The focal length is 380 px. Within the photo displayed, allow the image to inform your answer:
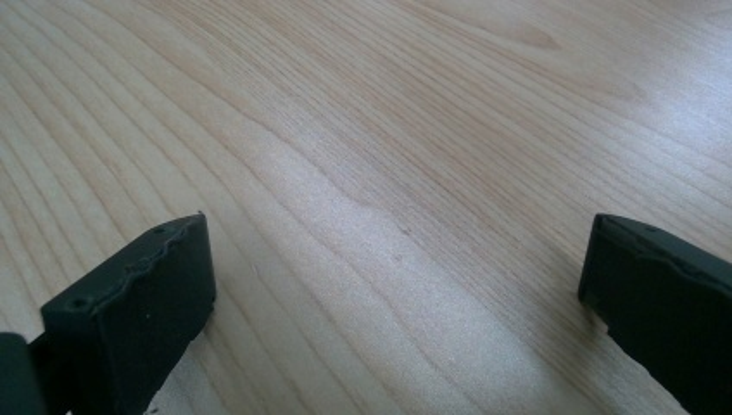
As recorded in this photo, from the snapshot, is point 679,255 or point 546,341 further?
point 546,341

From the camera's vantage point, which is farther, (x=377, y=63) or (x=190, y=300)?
(x=377, y=63)

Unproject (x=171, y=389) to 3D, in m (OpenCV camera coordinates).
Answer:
(-0.044, 0.042, 0.086)

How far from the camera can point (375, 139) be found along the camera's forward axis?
0.116 meters

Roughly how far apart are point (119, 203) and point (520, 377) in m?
0.116

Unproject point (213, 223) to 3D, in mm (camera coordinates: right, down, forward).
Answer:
(-42, 5, 104)

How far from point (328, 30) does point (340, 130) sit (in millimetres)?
46

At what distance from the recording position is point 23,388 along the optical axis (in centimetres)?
4.4

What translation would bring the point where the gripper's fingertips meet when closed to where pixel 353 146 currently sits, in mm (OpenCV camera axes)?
(-12, -25, 3)

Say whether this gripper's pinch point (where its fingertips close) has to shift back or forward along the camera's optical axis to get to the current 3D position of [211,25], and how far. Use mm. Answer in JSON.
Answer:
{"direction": "forward", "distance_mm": 27}

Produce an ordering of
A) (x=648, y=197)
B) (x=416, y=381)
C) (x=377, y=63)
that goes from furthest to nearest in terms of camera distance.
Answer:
(x=377, y=63), (x=648, y=197), (x=416, y=381)

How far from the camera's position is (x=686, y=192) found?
0.352ft

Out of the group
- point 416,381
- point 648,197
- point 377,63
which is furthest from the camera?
point 377,63

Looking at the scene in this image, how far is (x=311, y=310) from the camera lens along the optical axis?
93 millimetres

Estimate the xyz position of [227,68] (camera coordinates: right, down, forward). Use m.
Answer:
(-0.048, -0.048, 0.130)

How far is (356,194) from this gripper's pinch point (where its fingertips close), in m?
0.016

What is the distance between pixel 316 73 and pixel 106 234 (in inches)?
3.17

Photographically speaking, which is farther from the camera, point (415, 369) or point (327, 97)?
point (327, 97)

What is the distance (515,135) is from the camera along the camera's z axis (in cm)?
11.7

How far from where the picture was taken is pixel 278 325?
0.092 metres

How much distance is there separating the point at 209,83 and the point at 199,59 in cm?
1.3

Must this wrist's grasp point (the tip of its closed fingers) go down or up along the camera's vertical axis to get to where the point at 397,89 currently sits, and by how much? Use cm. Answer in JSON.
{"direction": "up", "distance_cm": 4.6}

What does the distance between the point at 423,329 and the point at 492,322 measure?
0.056ft

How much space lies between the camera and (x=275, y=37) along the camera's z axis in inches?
5.36

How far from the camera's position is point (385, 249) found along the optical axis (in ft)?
0.329

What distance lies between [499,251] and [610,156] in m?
0.049

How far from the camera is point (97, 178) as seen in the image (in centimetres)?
11.1
